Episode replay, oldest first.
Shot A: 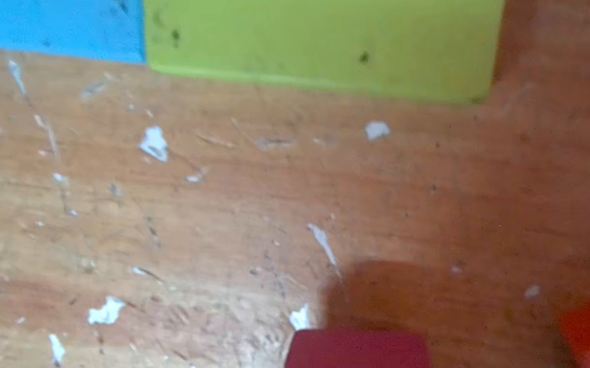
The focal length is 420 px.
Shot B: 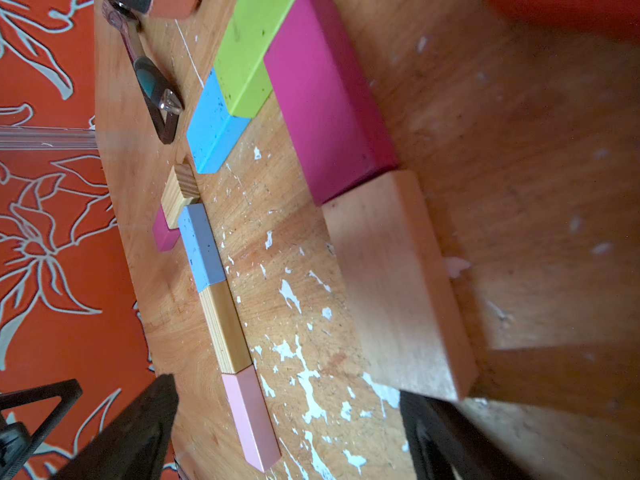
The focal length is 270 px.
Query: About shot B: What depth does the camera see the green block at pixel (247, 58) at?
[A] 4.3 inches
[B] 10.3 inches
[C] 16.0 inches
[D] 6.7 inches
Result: A
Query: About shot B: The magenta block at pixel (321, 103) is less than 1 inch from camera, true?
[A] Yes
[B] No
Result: B
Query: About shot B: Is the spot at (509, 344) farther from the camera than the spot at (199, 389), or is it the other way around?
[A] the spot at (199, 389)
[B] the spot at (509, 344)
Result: A
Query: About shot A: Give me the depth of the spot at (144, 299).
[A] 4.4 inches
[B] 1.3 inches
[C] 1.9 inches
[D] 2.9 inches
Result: A
